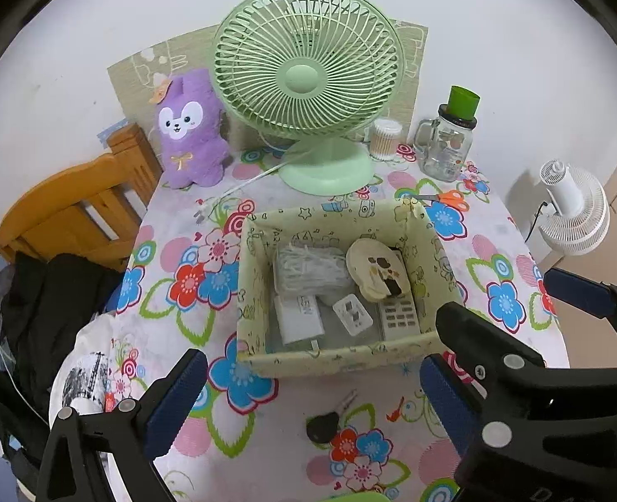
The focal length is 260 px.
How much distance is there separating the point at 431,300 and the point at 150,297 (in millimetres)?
371

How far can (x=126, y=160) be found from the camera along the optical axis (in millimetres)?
415

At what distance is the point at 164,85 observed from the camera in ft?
1.102

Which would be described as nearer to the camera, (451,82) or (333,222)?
(333,222)

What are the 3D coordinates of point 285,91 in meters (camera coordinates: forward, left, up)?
(0.237, 0.025, 0.172)

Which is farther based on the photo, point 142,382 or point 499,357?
point 142,382

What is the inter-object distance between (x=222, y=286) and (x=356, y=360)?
209 millimetres

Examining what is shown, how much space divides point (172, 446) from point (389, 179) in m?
0.530

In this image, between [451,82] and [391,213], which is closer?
[391,213]

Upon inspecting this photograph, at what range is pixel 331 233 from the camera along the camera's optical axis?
29.0 centimetres

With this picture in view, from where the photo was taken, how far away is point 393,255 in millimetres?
296

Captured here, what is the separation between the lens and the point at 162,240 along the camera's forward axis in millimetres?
381

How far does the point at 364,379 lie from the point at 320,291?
0.363 feet

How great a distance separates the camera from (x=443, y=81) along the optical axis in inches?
15.50

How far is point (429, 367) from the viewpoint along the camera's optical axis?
0.093 m

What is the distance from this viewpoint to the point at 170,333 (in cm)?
28.9

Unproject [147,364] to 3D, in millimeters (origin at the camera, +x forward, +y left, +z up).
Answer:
(264, 214, -142)

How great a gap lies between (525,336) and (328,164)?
0.426 m

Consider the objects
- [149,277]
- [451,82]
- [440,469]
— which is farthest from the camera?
[451,82]

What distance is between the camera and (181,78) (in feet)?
1.111

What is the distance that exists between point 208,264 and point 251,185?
0.170 metres

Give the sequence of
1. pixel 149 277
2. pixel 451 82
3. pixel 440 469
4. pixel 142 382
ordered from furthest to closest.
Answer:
pixel 451 82 > pixel 149 277 > pixel 142 382 > pixel 440 469

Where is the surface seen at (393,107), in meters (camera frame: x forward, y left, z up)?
(0.457, -0.176, 0.307)
